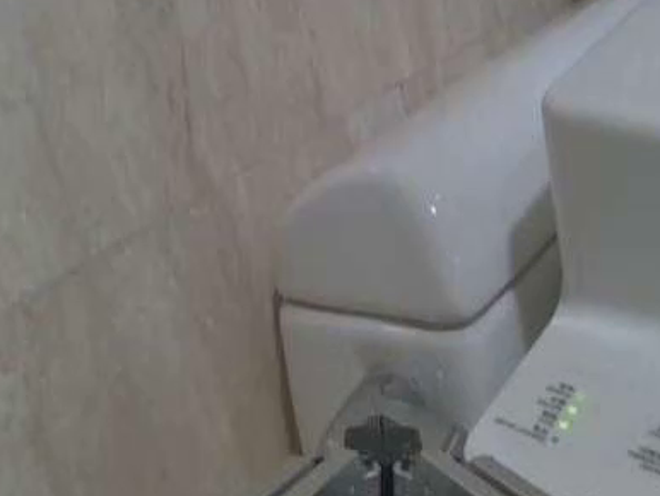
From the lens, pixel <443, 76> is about 0.56 m away.
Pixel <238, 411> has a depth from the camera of 0.38 m.
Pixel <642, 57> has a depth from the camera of 0.25 m.
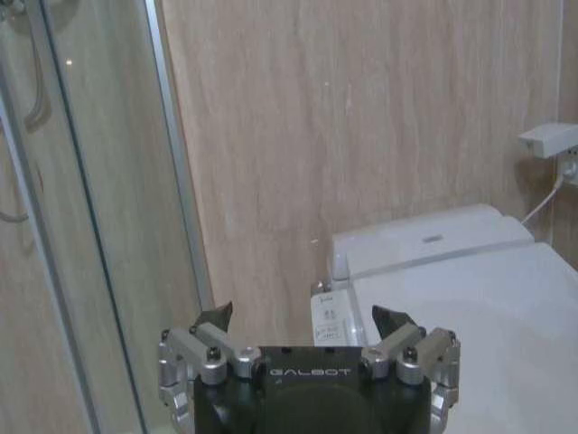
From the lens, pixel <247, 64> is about 0.81 m away.
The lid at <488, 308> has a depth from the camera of 0.51 m.
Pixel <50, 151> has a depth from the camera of 0.85 m.
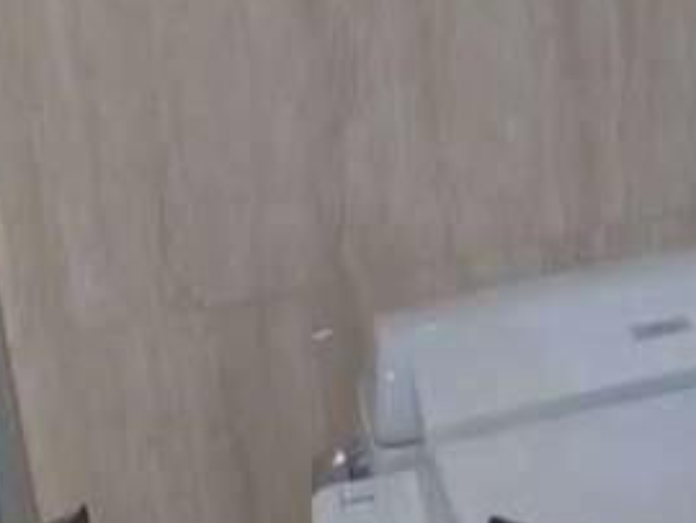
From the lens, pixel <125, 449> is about 0.90 m away.
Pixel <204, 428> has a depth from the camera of 0.91 m.
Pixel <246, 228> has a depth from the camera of 0.88 m.
